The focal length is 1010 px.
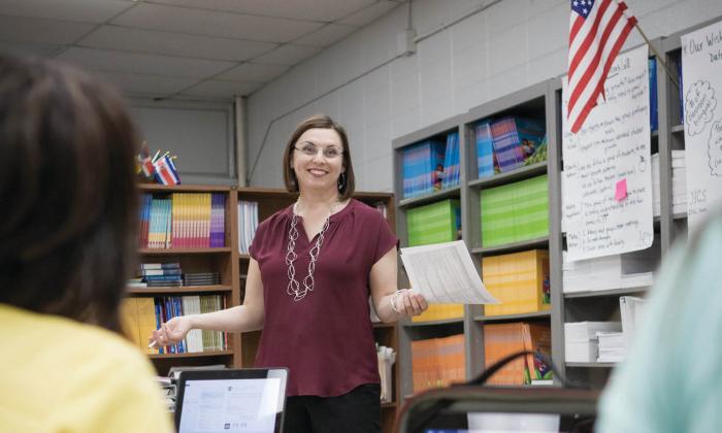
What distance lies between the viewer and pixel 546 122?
4543 millimetres

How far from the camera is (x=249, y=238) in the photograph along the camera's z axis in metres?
5.57

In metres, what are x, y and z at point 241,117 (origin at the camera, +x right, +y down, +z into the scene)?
(-0.97, -0.81, 8.22)

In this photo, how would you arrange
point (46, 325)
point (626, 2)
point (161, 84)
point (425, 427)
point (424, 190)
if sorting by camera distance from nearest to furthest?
point (46, 325)
point (425, 427)
point (626, 2)
point (424, 190)
point (161, 84)

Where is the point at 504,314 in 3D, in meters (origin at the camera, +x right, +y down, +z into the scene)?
(0.66, 0.45, 4.62)

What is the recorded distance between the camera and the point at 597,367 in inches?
165

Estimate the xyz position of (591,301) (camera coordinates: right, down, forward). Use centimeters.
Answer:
(98, 36, 430)

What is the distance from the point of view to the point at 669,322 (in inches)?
23.6

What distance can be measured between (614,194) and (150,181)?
260 cm

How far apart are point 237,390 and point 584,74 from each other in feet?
7.40

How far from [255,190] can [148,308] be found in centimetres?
86

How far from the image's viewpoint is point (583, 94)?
12.6 ft

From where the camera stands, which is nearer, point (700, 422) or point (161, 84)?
point (700, 422)

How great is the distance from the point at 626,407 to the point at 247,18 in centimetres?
591

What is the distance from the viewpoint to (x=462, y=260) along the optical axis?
262 centimetres

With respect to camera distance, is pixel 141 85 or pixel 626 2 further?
pixel 141 85

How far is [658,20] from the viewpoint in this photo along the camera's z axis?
168 inches

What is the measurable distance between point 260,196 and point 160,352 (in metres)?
1.02

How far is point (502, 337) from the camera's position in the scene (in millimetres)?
4695

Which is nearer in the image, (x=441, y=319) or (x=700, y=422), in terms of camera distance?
(x=700, y=422)

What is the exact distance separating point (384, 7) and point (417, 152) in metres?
1.21

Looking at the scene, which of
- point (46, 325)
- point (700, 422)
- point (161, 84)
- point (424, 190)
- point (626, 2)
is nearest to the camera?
point (700, 422)

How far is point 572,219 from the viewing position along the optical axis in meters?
4.13
